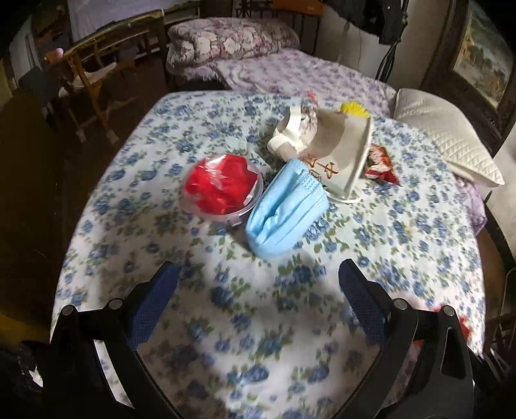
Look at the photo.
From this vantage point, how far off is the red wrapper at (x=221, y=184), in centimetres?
13.3cm.
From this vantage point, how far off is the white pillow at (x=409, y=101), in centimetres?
57.1cm.
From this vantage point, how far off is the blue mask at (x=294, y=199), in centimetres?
12.1cm.
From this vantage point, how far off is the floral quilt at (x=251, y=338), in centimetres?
10.6cm.
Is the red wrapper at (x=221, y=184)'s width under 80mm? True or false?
True
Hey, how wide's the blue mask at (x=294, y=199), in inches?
Somewhere near 1.4in.
